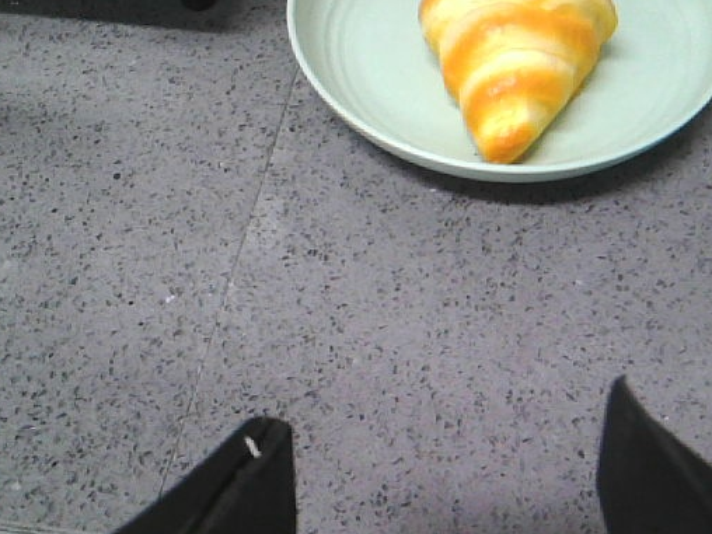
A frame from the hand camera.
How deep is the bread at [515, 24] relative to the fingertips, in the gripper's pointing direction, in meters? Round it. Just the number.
0.19
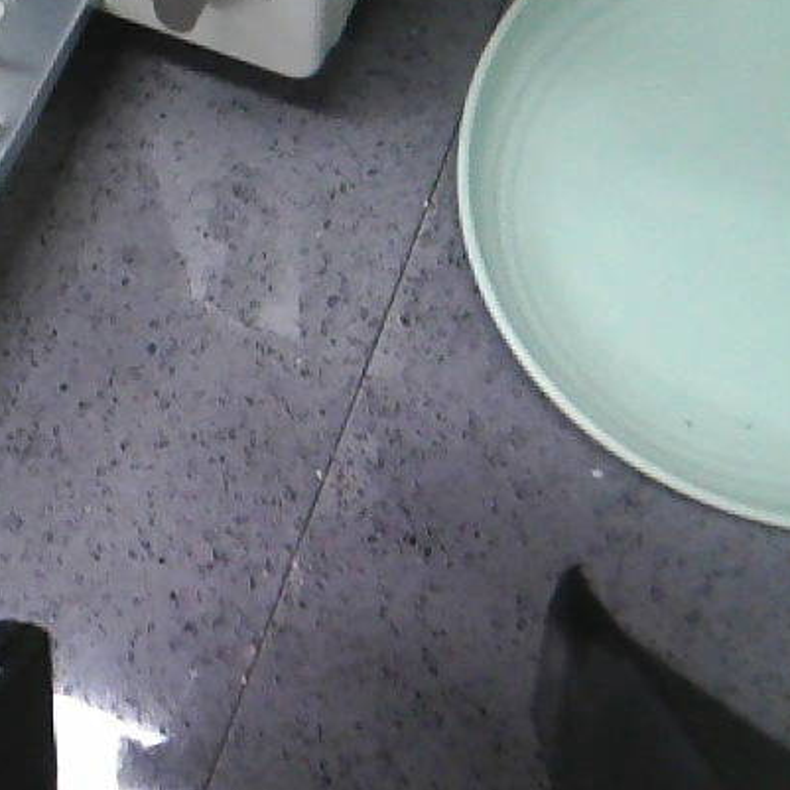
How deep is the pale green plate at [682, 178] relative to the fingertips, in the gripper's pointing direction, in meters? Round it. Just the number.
0.21
